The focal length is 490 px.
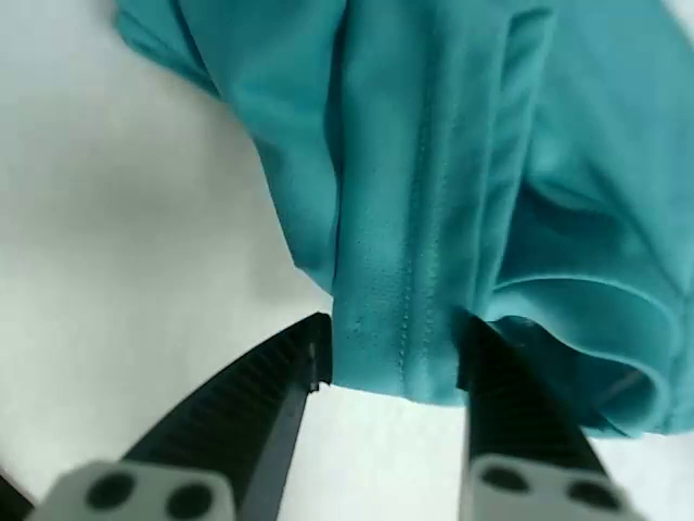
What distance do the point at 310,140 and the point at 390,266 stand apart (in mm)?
41

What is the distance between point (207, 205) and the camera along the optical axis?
0.176 m

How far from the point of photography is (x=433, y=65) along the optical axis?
12.7 cm

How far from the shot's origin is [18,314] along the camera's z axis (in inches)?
7.33

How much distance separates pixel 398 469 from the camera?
0.684 ft

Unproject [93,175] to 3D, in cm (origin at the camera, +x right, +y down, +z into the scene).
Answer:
(-8.6, -2.7, 17.3)

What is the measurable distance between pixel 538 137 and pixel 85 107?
0.147 metres

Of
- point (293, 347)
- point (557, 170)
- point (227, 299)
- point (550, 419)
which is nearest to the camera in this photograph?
point (550, 419)

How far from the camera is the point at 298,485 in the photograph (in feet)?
0.693

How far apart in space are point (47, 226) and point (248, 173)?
75 millimetres

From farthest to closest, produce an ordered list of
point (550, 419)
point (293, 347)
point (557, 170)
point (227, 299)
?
point (227, 299), point (557, 170), point (293, 347), point (550, 419)

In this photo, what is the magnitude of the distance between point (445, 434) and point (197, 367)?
104 mm

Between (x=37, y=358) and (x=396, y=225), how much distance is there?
0.506 ft

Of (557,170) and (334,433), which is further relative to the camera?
(334,433)

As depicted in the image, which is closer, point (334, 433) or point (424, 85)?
point (424, 85)

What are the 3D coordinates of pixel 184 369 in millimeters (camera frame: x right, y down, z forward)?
(-62, 46, 195)

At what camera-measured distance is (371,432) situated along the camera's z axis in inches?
7.99

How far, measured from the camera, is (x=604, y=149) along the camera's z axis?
0.481 ft

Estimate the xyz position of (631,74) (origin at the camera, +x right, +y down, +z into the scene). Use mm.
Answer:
(86, -53, 146)

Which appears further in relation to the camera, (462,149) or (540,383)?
(462,149)

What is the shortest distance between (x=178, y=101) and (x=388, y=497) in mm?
179

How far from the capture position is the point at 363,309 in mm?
136

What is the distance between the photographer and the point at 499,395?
102 mm
